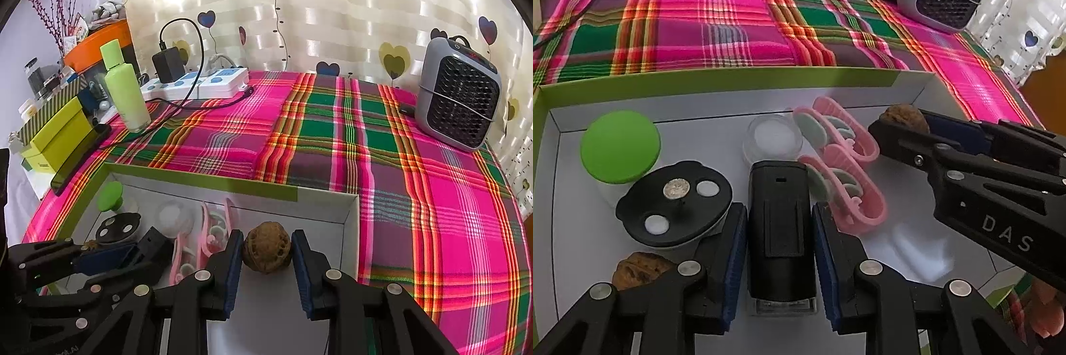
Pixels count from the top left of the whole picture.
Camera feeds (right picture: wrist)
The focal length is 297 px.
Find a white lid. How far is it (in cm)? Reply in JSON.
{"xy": [774, 139], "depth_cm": 13.7}
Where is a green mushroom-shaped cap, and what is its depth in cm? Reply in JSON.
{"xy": [620, 146], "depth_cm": 10.1}
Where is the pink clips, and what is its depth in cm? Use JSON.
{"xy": [842, 175], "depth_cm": 14.0}
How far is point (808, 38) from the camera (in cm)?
23.4
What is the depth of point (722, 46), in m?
0.197
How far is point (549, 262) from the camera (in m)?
0.087
